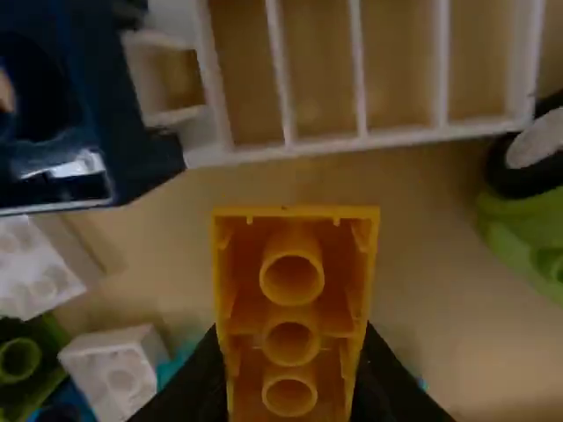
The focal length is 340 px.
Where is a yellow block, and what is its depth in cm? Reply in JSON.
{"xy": [292, 321], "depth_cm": 7.2}
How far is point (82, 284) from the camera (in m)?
0.108
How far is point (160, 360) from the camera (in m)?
0.118
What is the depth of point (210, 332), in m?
0.083
